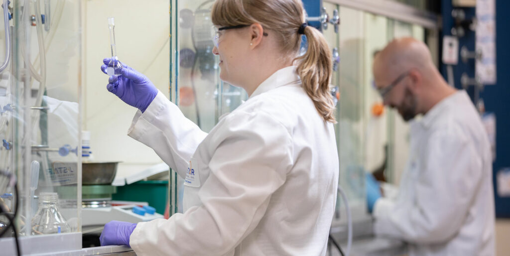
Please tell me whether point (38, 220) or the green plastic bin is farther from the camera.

The farther one is the green plastic bin.

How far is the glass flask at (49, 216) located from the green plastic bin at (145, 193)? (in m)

roughly 0.62 meters

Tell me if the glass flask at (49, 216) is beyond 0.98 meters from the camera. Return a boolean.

true

